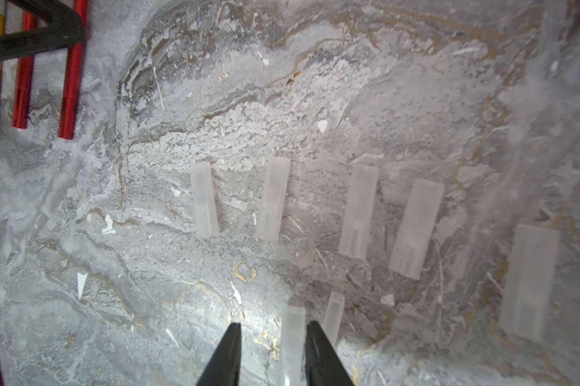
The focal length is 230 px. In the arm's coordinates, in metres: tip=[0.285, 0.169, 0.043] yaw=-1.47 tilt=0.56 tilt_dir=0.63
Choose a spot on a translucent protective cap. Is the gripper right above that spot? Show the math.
Translucent protective cap: at (293, 344)
Going straight down, the gripper lands at: (295, 303)
Offset right in the image: about -0.001 m
Offset up in the image: about -0.022 m
Image right, in the arm's axes = (cos(yaw), sin(yaw)) = (cos(-1.47), sin(-1.47)) = (0.101, -0.995)
Image up, in the arm's axes = (-sin(yaw), cos(yaw)) = (0.995, 0.101)
Move = offset right * image right + offset up * image up = -0.001 * (0.101, -0.995) + (-0.022) * (0.995, 0.101) = (-0.022, -0.001) m
New position = tip + move = (0.285, 0.169) + (-0.022, -0.001) = (0.263, 0.168) m
Distance to move = sqrt((-0.022)^2 + (-0.001)^2) = 0.022 m
Lined up (within 0.02 m)? 0.022 >= 0.02, so no
